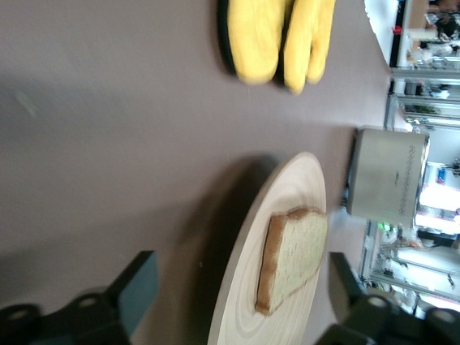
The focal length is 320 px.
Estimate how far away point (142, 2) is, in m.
0.183
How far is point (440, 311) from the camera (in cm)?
10.0
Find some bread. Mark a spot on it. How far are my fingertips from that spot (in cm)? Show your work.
Where the fingertips would meet: pixel (242, 272), depth ≈ 16.4 cm
Bread: pixel (294, 255), depth ≈ 37.9 cm
Forward = object depth - fingertip depth = 37.9 - 16.4 = 21.5 cm
Right of the fingertips ≈ 4.9 cm
Down from the fingertips ≈ 6.0 cm
Straight-line distance = √(forward² + right² + down²) = √(21.5² + 4.9² + 6.0²) = 22.9 cm
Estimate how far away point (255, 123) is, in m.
0.332
